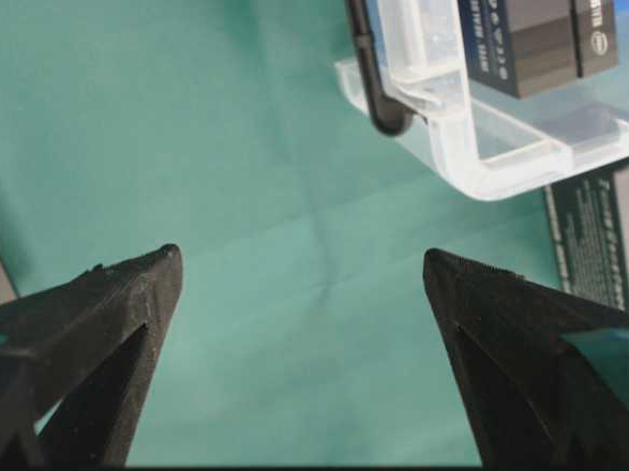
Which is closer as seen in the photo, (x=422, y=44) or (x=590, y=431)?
(x=590, y=431)

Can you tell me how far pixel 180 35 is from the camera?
381 millimetres

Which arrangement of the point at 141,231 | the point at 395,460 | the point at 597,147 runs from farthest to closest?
1. the point at 395,460
2. the point at 141,231
3. the point at 597,147

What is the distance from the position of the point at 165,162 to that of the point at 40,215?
0.262 feet

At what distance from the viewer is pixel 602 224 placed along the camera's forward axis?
0.426 m

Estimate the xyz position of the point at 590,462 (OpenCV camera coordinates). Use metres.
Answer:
(0.036, 0.029, 0.088)

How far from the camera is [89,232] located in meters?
0.410

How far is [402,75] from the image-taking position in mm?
261

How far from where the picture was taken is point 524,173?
286mm

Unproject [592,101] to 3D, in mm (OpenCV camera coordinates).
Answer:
(132, -64, 327)

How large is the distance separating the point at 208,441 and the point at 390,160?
24.2 centimetres

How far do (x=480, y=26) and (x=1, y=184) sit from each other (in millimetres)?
274

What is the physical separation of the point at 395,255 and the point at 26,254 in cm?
24.2

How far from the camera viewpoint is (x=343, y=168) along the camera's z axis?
44.2cm

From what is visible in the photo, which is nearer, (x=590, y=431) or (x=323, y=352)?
(x=590, y=431)

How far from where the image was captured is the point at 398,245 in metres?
0.477

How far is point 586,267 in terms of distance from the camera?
1.550 feet
